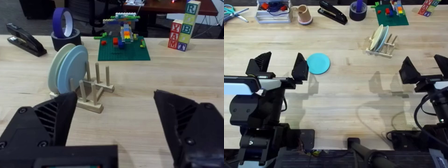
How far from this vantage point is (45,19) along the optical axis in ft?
10.064

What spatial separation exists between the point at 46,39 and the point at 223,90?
1.935ft

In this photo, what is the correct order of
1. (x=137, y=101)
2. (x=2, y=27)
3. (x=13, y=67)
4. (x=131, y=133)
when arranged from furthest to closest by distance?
(x=2, y=27) → (x=13, y=67) → (x=137, y=101) → (x=131, y=133)

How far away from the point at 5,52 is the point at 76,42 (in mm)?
235

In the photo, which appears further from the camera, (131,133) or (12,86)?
(12,86)

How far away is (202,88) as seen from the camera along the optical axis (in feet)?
1.378

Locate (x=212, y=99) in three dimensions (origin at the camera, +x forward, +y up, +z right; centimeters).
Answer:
(39.2, -3.6, 23.2)

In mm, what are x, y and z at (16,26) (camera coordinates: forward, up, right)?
(568, 190, -317)

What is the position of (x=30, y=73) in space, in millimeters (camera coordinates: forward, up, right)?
(474, 28, -225)

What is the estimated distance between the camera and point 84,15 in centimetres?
187.3

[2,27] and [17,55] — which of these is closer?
[17,55]

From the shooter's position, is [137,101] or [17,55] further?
[17,55]

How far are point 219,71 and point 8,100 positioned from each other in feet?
1.810

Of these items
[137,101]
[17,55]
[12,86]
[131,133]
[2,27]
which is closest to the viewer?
[131,133]

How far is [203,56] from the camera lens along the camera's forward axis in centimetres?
53.5

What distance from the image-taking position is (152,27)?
250.6 centimetres

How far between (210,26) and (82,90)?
2648 millimetres

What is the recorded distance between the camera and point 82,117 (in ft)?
1.175

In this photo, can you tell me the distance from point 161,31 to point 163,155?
2.384m

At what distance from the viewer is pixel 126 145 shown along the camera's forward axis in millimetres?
308

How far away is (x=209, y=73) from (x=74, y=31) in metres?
0.440

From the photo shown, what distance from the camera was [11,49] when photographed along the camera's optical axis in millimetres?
581

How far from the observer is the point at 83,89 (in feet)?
1.140
